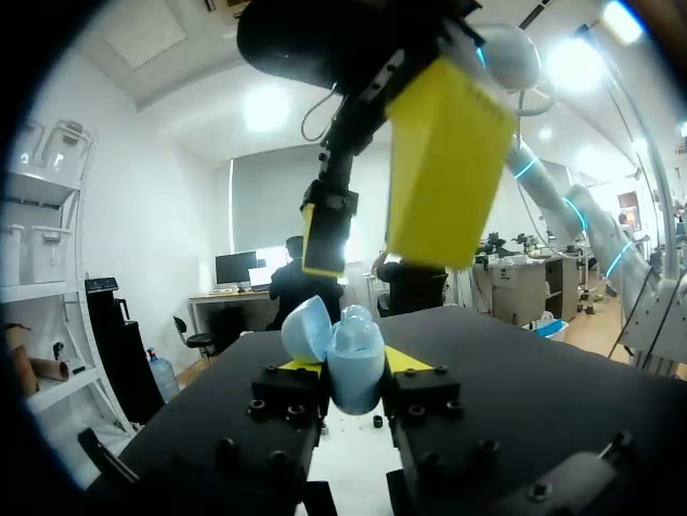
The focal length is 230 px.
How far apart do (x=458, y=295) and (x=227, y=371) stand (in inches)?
101.12

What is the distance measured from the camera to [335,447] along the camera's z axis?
17.0cm

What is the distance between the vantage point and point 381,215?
2703 millimetres

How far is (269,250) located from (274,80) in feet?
5.910

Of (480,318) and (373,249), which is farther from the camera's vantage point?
(373,249)

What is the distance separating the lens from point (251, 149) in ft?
8.200

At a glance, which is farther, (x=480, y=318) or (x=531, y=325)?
(x=531, y=325)

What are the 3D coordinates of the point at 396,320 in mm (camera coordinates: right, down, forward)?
(149, 178, 621)

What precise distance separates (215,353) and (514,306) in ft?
9.914

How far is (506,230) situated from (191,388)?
11.658 ft

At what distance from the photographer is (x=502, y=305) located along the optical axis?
60.49 inches

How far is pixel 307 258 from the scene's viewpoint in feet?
0.380

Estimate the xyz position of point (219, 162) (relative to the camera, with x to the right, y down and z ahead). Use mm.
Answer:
(-1703, -1305, 2583)

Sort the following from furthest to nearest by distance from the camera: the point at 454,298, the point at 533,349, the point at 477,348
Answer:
1. the point at 454,298
2. the point at 477,348
3. the point at 533,349

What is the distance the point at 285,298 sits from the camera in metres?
1.643

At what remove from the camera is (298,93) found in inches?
64.67

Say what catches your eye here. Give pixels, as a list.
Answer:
- open blue earbud case (351, 356)

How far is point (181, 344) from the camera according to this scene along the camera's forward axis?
5.633ft
